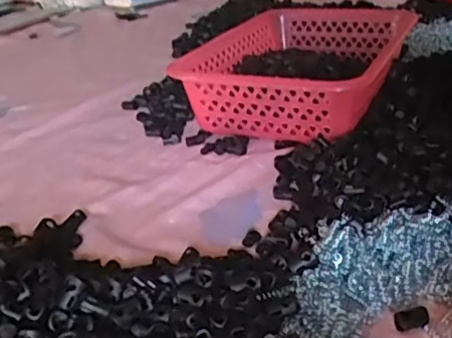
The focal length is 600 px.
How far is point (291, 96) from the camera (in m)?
0.673
